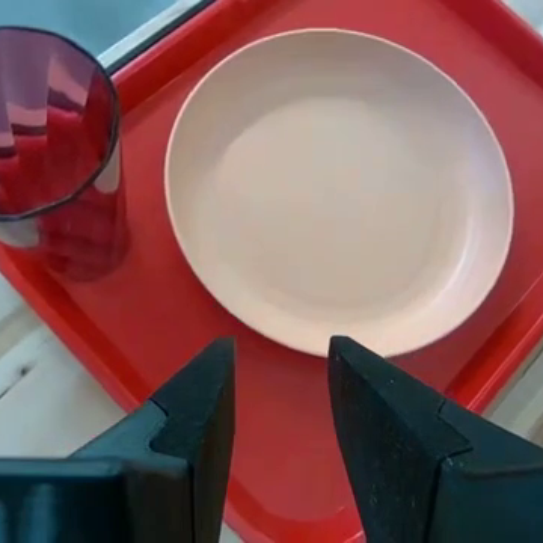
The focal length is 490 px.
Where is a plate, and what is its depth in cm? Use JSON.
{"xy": [341, 204], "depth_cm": 37.2}
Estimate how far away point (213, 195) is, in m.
0.357
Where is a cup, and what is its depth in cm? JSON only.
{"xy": [6, 103], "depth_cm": 23.8}
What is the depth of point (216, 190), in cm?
35.9
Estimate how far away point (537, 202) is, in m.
0.397
